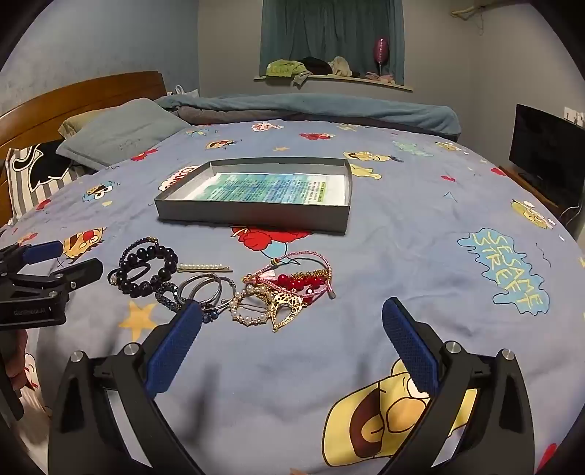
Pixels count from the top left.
- At what distance from the camera does the spot at 438,112 appear?
- Maybe 0.868 m.
- At what distance from the camera does the spot at 297,174 appear?
- Maybe 0.426 m.
- At what distance from the camera does the spot at 297,78 appear?
- Maybe 1.801 m.
- At what distance from the camera does the spot at 324,418 appear?
- Maybe 0.107 m.
- At what distance from the camera does the spot at 248,331 appear?
- Maybe 0.162 m.
- At what distance from the camera does the spot at 140,335 appear?
- Maybe 0.158 m.
- What's the camera's distance to the spot at 203,407?
- Roughly 0.112 m.
